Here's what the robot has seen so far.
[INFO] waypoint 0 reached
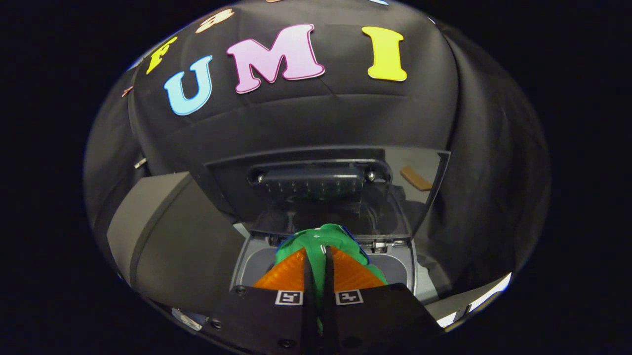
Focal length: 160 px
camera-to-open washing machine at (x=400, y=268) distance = 259 mm
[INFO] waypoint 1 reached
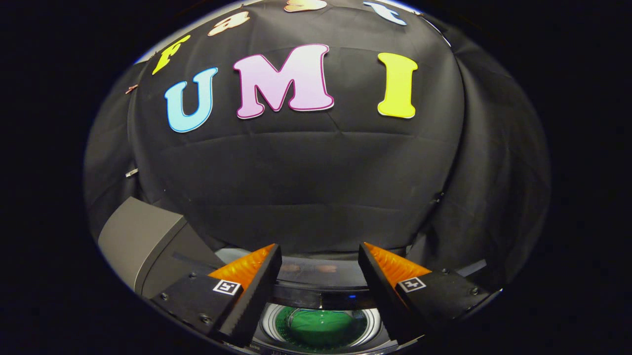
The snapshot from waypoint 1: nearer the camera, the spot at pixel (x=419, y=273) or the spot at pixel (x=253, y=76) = The spot at pixel (x=419, y=273)
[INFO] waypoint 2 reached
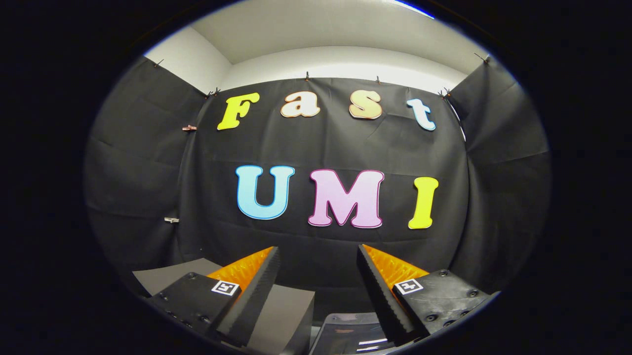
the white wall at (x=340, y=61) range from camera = 907 mm
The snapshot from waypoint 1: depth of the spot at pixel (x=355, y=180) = 596 mm
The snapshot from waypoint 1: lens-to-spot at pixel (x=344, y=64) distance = 382 mm
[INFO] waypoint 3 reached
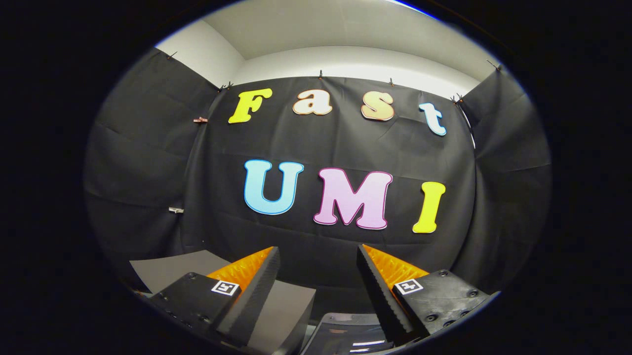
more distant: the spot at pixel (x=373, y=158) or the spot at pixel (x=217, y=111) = The spot at pixel (x=217, y=111)
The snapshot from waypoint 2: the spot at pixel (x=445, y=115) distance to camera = 804 mm
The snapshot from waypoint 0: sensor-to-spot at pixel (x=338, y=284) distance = 78 mm
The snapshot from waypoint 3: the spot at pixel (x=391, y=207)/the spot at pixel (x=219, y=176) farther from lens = The spot at pixel (x=219, y=176)
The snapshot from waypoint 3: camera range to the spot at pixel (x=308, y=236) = 733 mm
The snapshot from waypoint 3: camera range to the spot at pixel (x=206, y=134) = 866 mm
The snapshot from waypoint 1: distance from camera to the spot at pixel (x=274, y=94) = 433 mm
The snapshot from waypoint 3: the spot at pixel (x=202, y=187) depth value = 823 mm
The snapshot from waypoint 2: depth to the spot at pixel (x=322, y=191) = 750 mm
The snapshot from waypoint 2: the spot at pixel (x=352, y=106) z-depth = 821 mm
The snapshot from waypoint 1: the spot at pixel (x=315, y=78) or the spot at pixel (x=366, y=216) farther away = The spot at pixel (x=366, y=216)
